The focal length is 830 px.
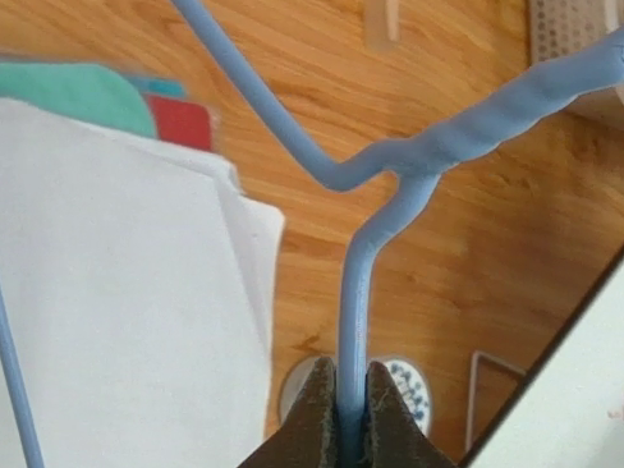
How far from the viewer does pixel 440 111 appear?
2.141 ft

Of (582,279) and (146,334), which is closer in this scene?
(146,334)

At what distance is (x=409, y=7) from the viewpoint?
2.105ft

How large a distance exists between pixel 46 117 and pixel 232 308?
0.480 ft

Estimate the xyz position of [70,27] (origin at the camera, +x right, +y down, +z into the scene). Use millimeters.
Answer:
(-125, -107, 446)

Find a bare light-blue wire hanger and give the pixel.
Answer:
(372, 170)

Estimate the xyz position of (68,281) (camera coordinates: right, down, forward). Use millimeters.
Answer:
(-115, 23, 399)

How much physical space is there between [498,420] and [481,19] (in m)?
0.359

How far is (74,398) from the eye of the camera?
0.394m

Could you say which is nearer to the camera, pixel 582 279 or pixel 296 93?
pixel 296 93

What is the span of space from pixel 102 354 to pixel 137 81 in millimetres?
150

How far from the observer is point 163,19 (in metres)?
0.487

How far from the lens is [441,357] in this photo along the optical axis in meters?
0.621

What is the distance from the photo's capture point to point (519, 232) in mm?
710

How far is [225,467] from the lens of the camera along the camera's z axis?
460mm

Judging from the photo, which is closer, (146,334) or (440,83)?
(146,334)

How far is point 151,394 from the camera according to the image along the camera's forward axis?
0.428 metres

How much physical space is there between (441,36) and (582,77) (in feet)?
1.870
